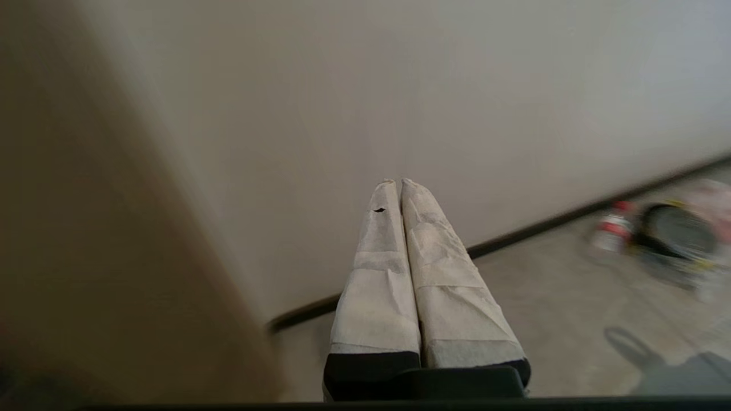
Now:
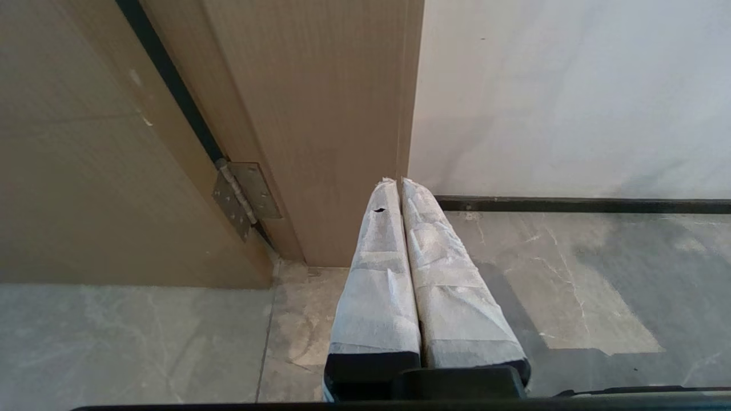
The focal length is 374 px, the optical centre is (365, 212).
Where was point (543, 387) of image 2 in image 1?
out of view
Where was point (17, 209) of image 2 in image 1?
out of view
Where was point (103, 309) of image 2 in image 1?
out of view
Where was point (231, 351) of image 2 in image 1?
out of view
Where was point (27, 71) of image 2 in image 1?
out of view
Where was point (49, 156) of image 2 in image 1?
out of view
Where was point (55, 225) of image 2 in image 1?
out of view
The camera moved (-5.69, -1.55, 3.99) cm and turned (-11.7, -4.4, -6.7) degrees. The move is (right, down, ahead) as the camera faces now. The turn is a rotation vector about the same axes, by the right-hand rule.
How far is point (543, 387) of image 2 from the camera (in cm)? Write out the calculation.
Same point in image 1: out of view, so can't triangulate
Depth by eye ≈ 67.0 cm
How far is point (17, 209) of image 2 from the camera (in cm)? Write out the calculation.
Same point in image 1: out of view, so can't triangulate
Depth by eye ≈ 51.7 cm
